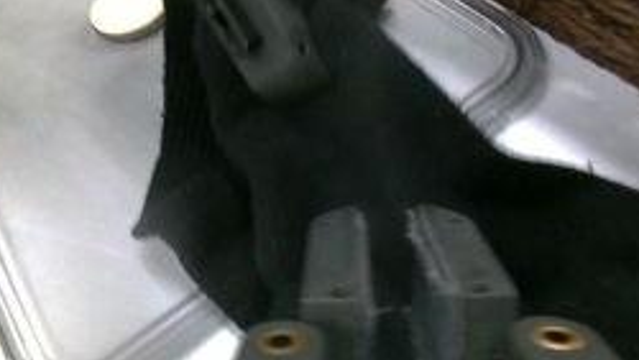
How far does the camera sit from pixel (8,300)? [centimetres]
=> 17.3 cm
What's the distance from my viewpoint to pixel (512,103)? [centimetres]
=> 18.1 cm
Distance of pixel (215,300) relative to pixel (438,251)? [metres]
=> 0.090 m
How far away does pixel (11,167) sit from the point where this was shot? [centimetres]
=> 20.8 cm
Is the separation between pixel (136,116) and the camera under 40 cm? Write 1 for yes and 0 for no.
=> 1
